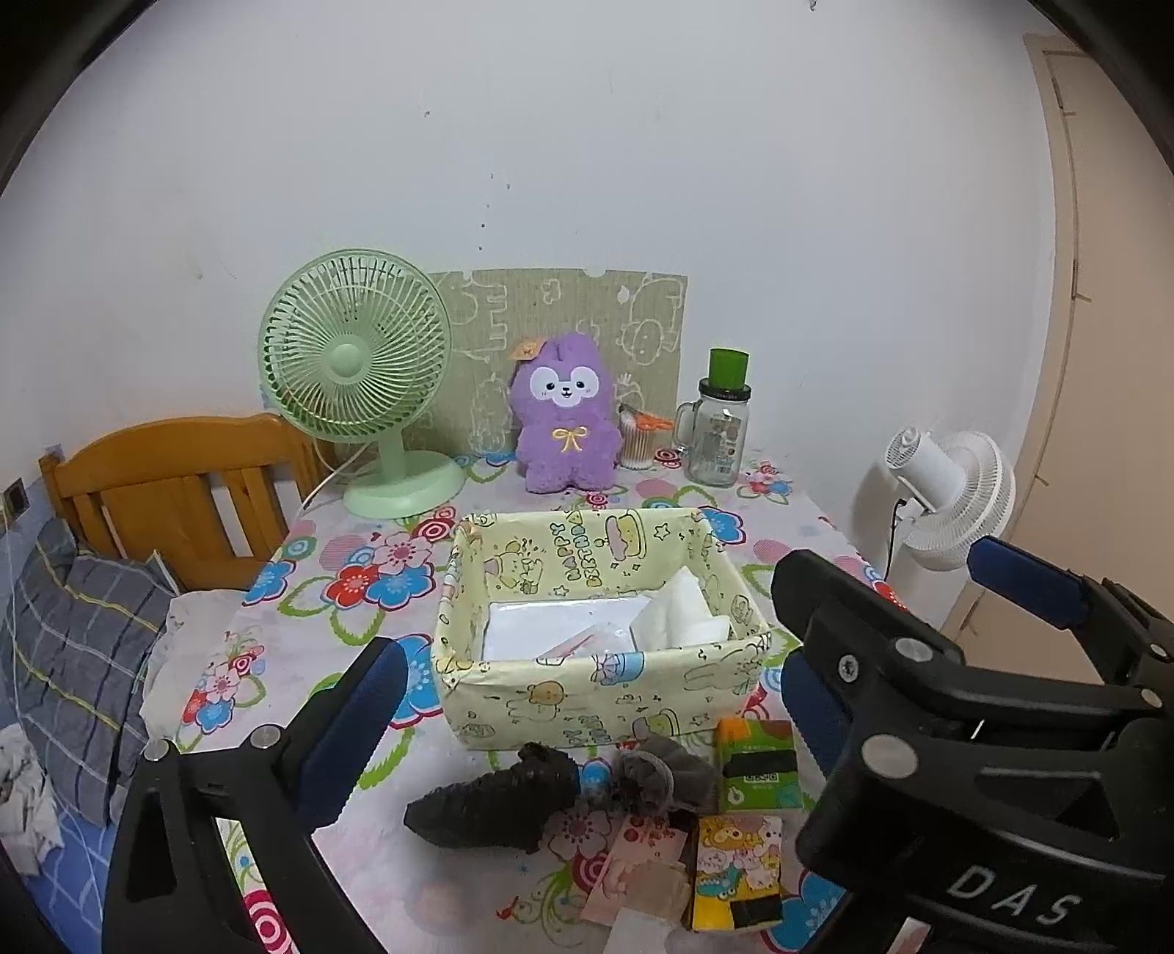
Imagine sliding the purple plush toy at [560, 392] to where the green fan at [356, 339] is: how far left/right, up/down and forward/back does it go, by the camera's axes? Measure in centimeters. -> 18.8 left; 1.3 up; 19.7 back
Does the purple plush toy exceed the width that fits between gripper fingers opened to 6 cm? -> yes
